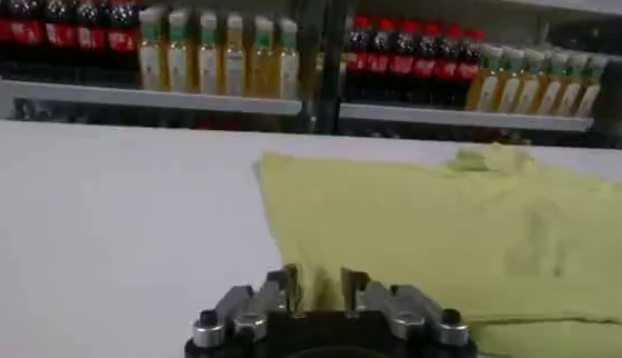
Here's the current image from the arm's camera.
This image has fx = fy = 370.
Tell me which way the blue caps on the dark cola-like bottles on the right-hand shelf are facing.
The caps on those dark bottles are red, not blue, and they face upward.
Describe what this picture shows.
A gripper is positioned at the edge of a pale yellow-green piece of fabric on a white surface, with shelves of bottled drinks in the background.
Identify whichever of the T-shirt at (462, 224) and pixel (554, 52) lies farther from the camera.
Pixel (554, 52) sits farther back.
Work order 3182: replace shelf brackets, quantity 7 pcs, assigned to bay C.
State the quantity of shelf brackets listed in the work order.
7 pcs
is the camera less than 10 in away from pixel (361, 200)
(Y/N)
N.
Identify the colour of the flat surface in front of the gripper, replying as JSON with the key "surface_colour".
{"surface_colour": "white"}
